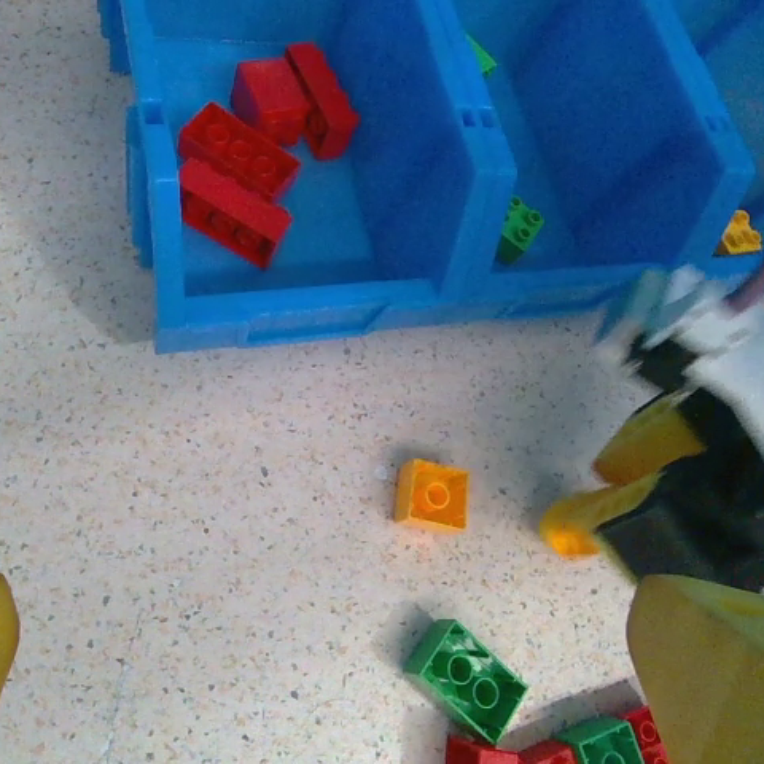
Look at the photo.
Do I correct left or right to get aligned with the green brick seen at 449,664? Format: JSON
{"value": "right"}
How far is the green brick seen at 449,664 in front of your fingers, counting only the gripper's forward direction (millimeters)? Format: JSON
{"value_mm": 129}
